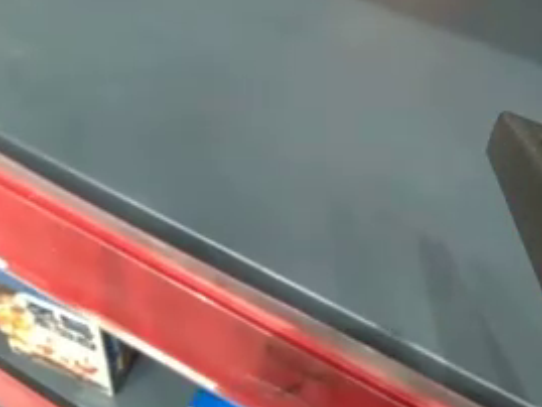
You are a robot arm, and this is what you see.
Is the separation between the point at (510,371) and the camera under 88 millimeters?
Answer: no
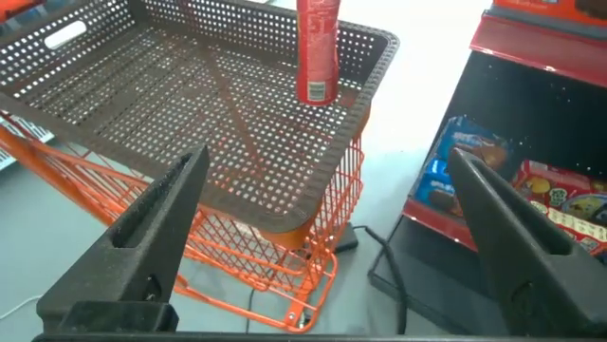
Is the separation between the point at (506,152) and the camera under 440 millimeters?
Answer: no
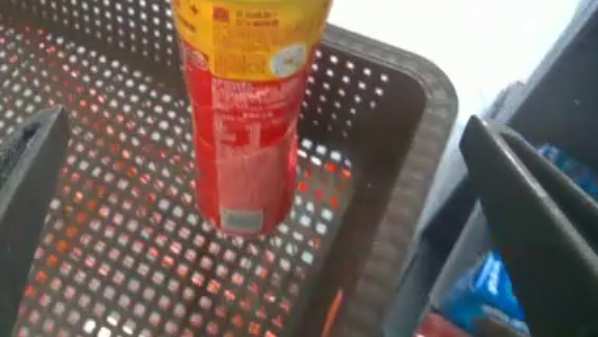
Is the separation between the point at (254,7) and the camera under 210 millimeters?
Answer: yes
